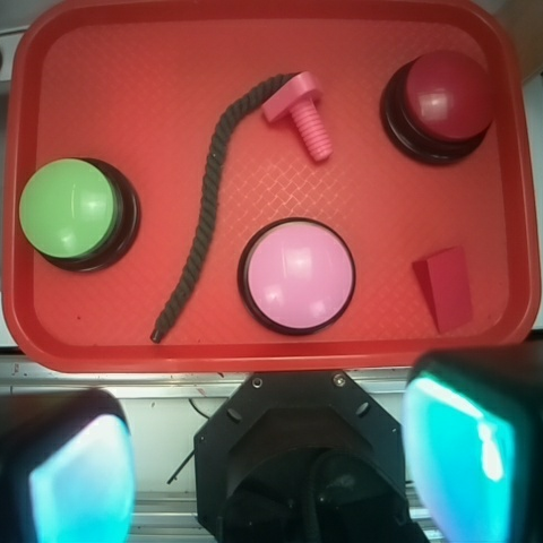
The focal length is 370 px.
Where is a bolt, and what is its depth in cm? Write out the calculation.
Position in the image: (294, 98)
Endpoints: (281, 88), (331, 143)
Apparent size = √((331 − 281)² + (143 − 88)²) = 74 px
Real size ≈ 5.3 cm
Distance from the camera = focal length × real size / apparent size = 370 × 5.3 / 74 = 26.5 cm
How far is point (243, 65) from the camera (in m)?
0.296
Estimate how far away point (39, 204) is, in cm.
25.5
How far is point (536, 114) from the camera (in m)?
0.303
